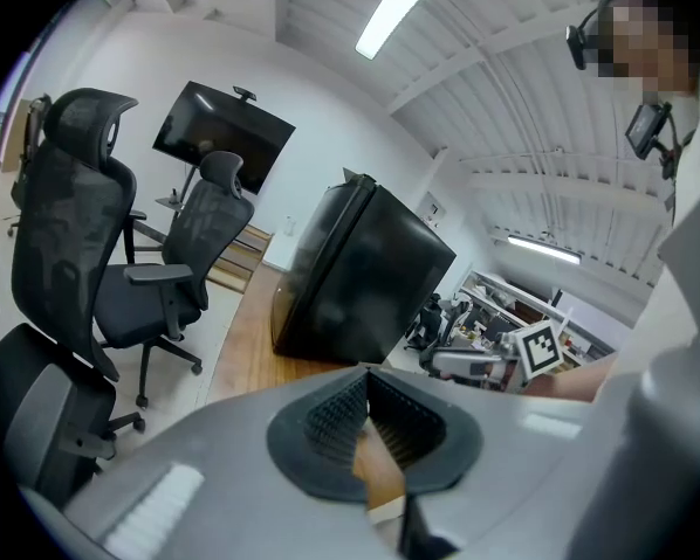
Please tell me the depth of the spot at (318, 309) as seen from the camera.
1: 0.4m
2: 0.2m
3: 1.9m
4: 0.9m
1
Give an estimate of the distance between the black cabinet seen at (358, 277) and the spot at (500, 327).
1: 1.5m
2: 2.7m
2
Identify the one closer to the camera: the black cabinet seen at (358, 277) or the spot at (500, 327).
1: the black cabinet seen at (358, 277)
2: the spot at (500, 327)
1
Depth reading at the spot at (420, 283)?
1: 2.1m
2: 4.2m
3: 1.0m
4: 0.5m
4
